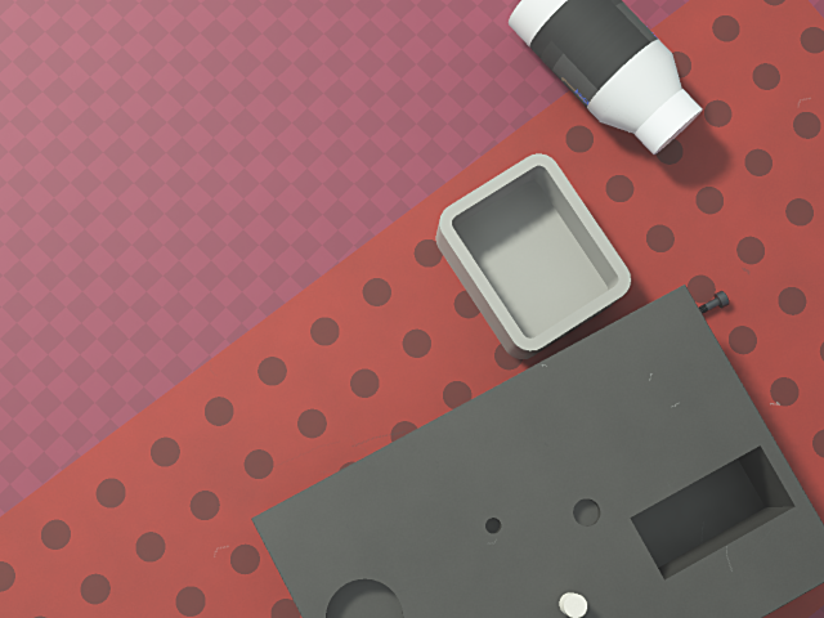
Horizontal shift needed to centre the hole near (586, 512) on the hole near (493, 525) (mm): 40
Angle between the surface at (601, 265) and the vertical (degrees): 1
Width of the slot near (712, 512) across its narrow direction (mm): 29
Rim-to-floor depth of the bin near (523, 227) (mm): 27
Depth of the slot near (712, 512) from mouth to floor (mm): 44
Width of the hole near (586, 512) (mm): 12
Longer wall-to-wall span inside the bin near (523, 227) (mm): 65
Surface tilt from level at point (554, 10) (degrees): 28
